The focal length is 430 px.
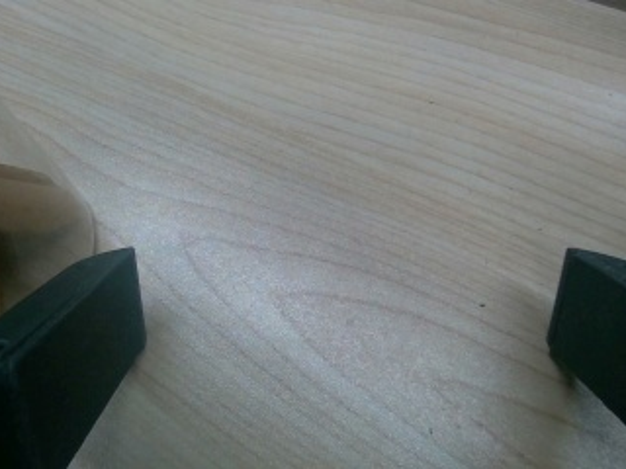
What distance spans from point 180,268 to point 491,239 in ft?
0.257

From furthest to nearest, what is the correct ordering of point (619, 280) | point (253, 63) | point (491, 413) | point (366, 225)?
1. point (253, 63)
2. point (366, 225)
3. point (491, 413)
4. point (619, 280)

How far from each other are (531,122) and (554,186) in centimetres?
2.3

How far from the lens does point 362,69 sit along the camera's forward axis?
136mm

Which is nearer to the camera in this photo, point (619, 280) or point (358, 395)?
point (619, 280)

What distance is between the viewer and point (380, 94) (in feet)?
0.428

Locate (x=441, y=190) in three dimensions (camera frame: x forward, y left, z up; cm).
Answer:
(11.5, -3.4, 1.2)

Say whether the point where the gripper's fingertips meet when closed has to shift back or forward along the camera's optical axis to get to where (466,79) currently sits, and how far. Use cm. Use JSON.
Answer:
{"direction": "forward", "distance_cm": 2.1}

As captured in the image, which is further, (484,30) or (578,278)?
(484,30)

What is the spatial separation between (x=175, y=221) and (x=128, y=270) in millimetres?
33

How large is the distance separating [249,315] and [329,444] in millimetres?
33

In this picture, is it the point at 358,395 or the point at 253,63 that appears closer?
the point at 358,395

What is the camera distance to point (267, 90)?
13.1 cm

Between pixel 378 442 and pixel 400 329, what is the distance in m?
0.024

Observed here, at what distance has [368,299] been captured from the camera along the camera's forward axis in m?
0.101

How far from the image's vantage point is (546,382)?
3.63 inches

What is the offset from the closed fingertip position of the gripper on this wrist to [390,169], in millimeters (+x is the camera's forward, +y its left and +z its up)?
(5, -14, 25)

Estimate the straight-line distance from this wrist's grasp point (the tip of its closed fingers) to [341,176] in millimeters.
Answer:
23

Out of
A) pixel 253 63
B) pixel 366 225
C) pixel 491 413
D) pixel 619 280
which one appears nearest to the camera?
pixel 619 280

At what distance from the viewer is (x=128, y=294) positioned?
78 mm

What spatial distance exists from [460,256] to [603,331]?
38 millimetres

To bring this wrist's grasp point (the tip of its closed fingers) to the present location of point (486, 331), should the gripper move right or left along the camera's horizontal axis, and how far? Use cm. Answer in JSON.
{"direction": "right", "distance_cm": 3.2}

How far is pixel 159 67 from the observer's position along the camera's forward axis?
0.136 meters

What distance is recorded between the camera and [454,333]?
97mm

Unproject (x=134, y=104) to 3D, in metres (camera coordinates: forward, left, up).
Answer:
(0.129, 0.055, 0.040)

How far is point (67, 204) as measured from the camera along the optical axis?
101mm

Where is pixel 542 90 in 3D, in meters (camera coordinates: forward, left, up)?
(0.132, -0.071, 0.045)
